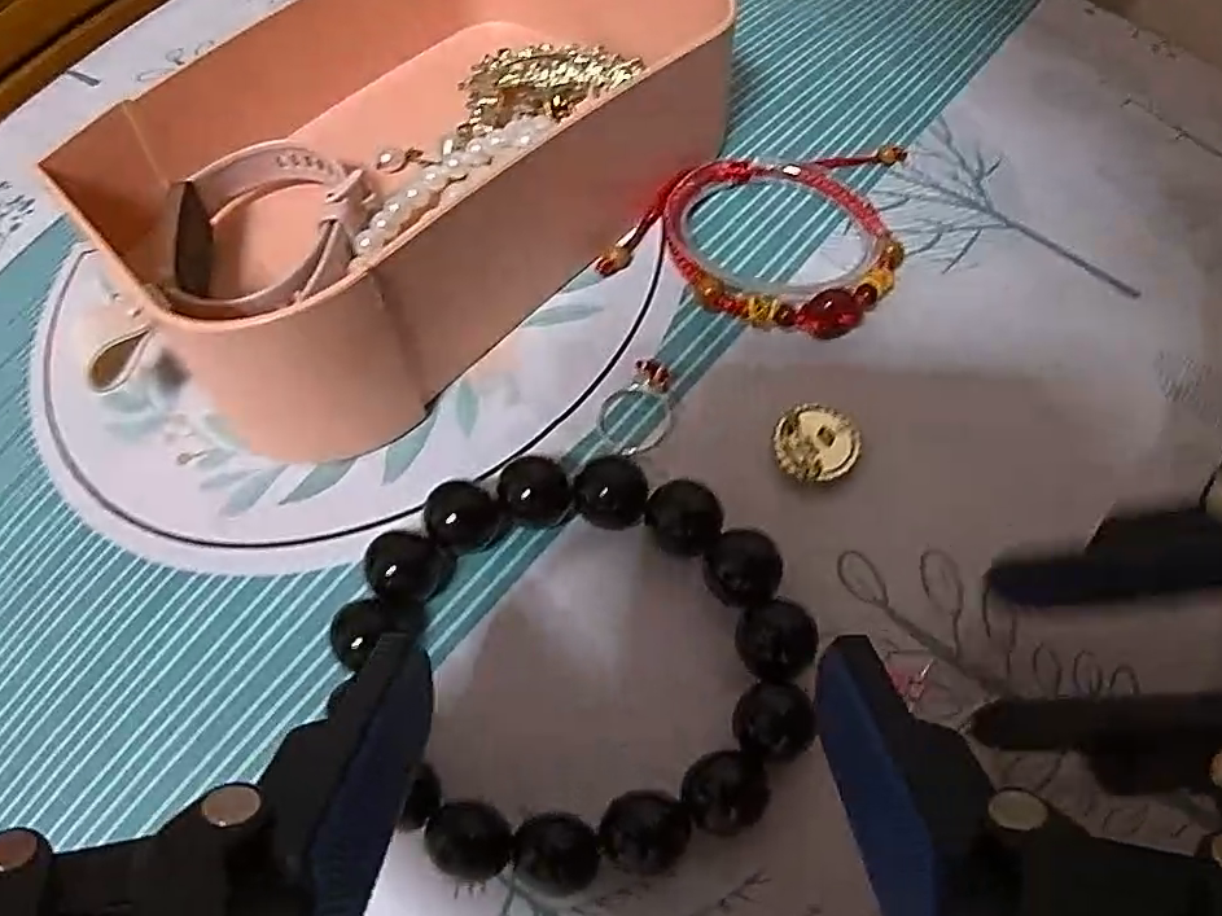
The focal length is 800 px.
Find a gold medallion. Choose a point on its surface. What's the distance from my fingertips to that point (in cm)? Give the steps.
Where the fingertips would meet: at (611, 658), depth ≈ 13.1 cm
Gold medallion: at (815, 441), depth ≈ 16.8 cm
Forward = object depth - fingertip depth = 16.8 - 13.1 = 3.7 cm
Right of the fingertips ≈ 4.4 cm
Down from the fingertips ≈ -3.7 cm
Distance = √(forward² + right² + down²) = √(3.7² + 4.4² + (-3.7)²) = 6.8 cm
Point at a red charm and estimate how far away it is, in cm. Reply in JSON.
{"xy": [830, 312], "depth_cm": 18.0}
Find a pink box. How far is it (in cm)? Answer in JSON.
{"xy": [362, 66], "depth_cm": 24.6}
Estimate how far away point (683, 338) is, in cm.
18.9
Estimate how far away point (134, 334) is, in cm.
16.4
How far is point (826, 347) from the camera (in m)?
0.186
